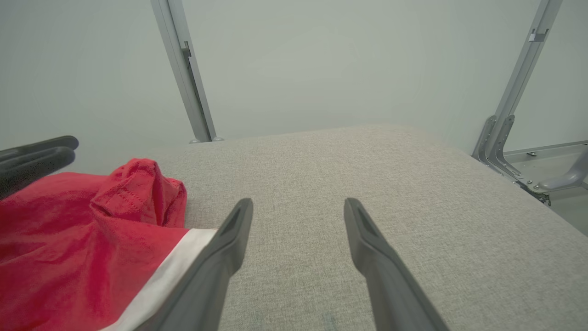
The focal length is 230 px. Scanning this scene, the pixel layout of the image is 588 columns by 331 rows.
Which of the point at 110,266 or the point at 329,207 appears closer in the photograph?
the point at 110,266

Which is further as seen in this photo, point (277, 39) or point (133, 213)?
point (277, 39)

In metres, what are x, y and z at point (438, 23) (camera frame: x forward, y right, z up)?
(0.605, 0.399, 0.443)

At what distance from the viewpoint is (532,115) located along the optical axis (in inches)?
29.73

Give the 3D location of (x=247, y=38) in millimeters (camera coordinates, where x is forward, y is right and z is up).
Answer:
(578, -117, 374)

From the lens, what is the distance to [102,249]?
0.150 metres

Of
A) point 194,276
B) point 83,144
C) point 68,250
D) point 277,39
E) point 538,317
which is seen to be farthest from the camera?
point 83,144

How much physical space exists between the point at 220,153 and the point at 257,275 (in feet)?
0.759

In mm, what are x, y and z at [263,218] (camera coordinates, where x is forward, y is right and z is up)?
(224, -30, -34)

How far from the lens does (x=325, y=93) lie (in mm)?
685

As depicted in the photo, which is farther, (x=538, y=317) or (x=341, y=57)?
(x=341, y=57)

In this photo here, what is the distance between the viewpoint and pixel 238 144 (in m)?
0.388

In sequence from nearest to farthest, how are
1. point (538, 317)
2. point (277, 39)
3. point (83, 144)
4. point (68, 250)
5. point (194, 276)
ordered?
point (194, 276) → point (538, 317) → point (68, 250) → point (277, 39) → point (83, 144)

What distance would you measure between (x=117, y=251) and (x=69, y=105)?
2.442 feet

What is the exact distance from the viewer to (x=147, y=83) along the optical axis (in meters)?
0.609

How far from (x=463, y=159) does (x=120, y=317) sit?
404mm

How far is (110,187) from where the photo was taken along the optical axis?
144mm

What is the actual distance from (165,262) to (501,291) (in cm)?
23.3

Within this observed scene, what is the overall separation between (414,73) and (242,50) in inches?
19.98

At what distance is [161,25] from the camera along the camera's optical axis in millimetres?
541

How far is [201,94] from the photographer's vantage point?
64.6 cm

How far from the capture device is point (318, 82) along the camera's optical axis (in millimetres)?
665

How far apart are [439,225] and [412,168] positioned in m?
0.103
